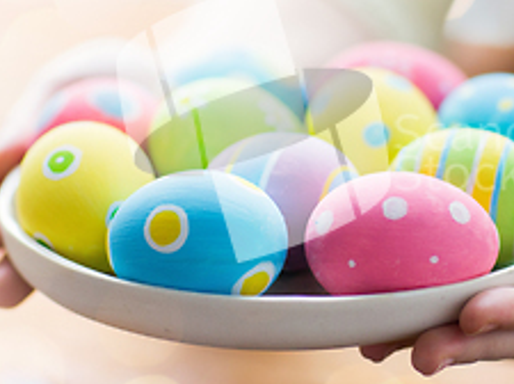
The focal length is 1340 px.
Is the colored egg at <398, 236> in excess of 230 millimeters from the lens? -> Yep
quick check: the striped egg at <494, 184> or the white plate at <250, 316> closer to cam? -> The white plate
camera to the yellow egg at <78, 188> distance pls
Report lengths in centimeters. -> ~42.9 centimeters
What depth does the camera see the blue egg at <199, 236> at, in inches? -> ~15.6 inches
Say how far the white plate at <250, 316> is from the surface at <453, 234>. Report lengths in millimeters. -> ~69 millimeters
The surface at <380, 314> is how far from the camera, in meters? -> ~0.387 meters
